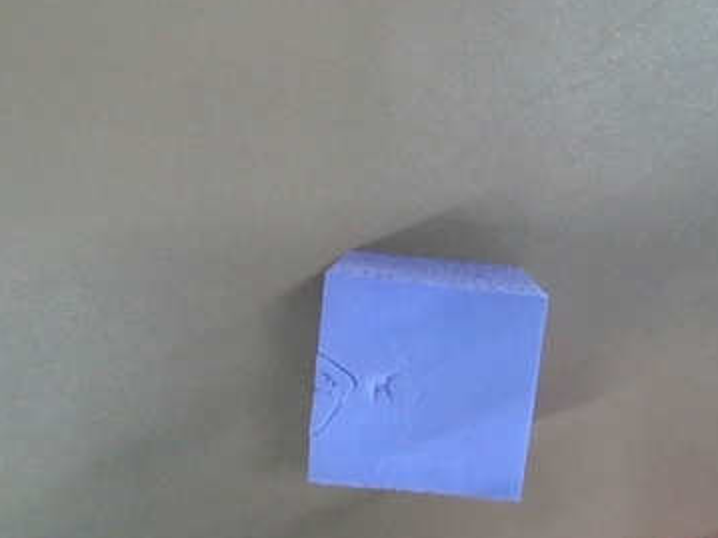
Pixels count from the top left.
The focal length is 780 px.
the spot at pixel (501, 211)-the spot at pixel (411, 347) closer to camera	the spot at pixel (411, 347)
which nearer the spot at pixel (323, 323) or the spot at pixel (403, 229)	the spot at pixel (323, 323)
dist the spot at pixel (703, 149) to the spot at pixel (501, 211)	7.2 cm
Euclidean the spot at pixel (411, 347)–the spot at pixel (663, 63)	13.2 cm
